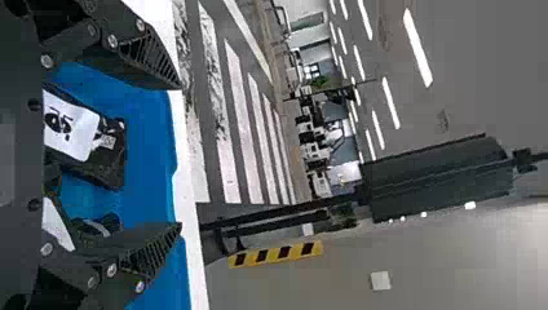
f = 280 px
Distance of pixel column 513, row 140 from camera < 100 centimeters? No.
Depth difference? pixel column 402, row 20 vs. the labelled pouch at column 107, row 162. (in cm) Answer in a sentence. Depth difference is 427 centimeters.
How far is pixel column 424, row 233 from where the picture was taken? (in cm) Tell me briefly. Estimated at 204 centimeters.
